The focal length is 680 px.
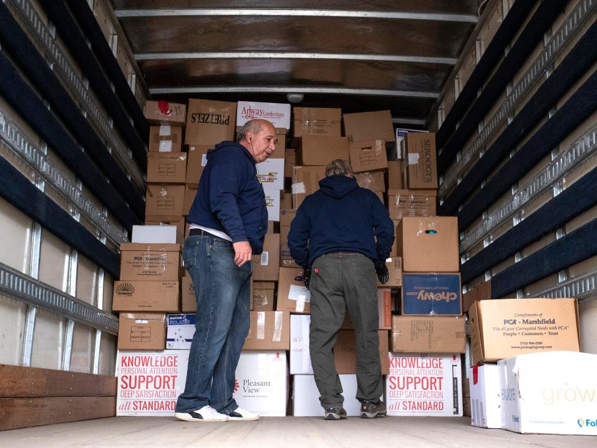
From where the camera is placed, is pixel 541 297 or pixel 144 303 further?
pixel 144 303

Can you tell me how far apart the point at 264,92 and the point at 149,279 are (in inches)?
71.3

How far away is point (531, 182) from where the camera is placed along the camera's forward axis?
345cm

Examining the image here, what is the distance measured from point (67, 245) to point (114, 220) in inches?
36.1

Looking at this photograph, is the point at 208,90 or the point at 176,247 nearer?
the point at 176,247

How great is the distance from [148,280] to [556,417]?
2.71 metres

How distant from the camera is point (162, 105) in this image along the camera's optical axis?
508 cm

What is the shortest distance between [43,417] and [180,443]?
118 cm

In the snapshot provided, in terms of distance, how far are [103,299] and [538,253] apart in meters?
2.56

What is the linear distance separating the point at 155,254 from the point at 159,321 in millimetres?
433

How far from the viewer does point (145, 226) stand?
179 inches

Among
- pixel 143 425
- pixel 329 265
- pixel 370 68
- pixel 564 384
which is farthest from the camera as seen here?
pixel 370 68

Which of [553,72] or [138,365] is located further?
[138,365]

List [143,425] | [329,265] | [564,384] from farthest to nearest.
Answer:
[329,265]
[143,425]
[564,384]

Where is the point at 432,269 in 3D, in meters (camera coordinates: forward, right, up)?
(4.45, 0.88, -0.30)

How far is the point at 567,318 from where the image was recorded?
295 cm

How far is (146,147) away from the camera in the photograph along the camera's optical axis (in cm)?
531

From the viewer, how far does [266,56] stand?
481cm

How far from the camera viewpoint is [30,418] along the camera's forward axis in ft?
9.00

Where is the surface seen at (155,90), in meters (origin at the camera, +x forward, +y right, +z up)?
(5.32, -1.12, 1.04)

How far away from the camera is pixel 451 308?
14.4 ft

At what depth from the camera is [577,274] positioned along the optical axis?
9.66 feet

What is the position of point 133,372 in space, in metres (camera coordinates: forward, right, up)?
(4.35, -1.05, -0.95)
